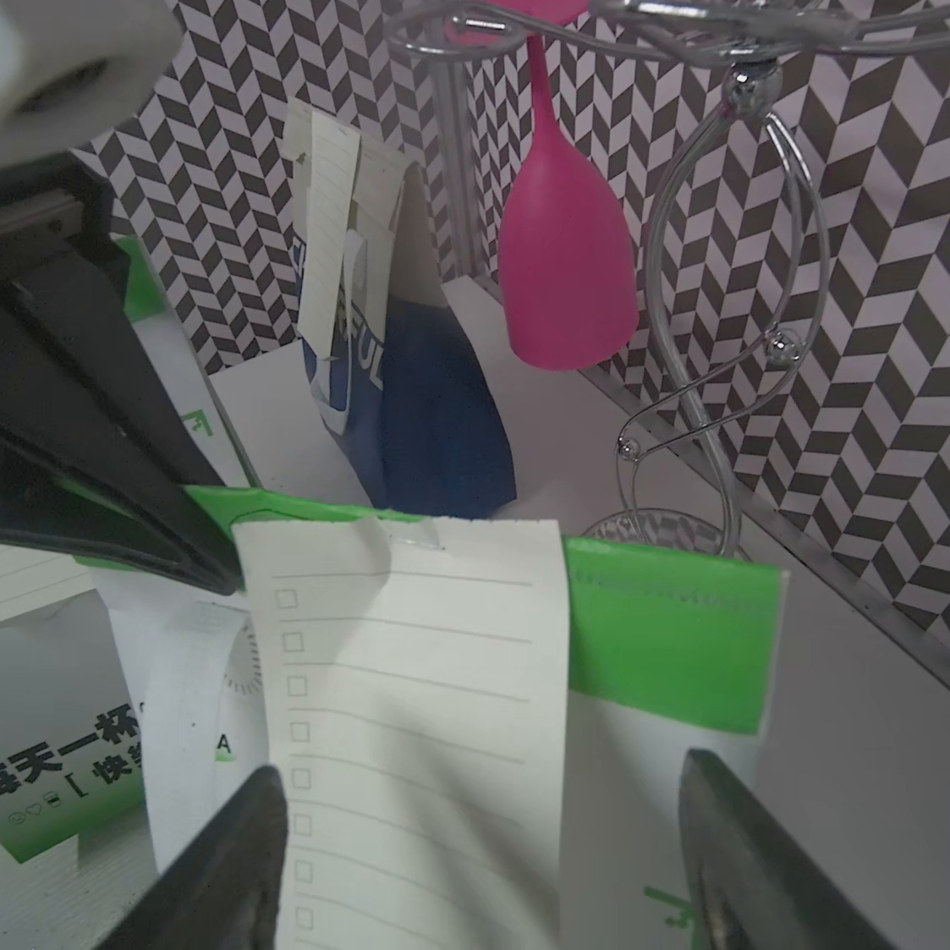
<question>Are the gripper fingertips closer than 4 cm to the receipt located at x=410, y=707? Write 1 for yes and 0 for no.</question>
<answer>1</answer>
